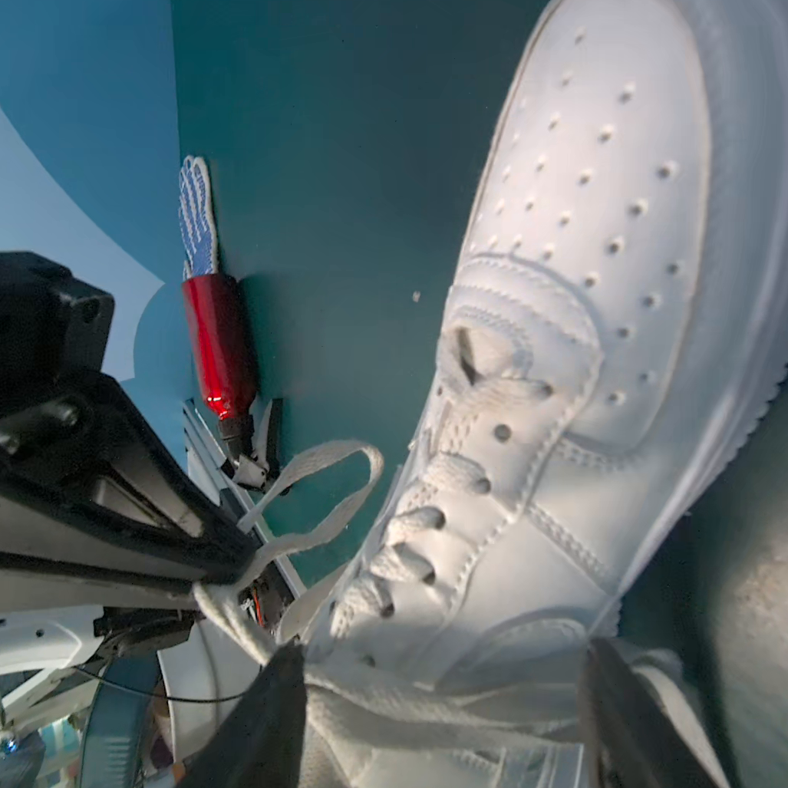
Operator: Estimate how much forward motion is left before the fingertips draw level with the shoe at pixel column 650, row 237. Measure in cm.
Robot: 3.5
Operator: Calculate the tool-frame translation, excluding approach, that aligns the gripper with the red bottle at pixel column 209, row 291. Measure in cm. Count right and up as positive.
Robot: (-18.9, -5.6)
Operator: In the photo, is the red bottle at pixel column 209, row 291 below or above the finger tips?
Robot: above
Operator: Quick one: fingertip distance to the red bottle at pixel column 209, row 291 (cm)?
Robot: 42.1
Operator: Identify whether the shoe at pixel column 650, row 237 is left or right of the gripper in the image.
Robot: right
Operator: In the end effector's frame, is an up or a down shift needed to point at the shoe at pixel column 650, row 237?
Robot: up
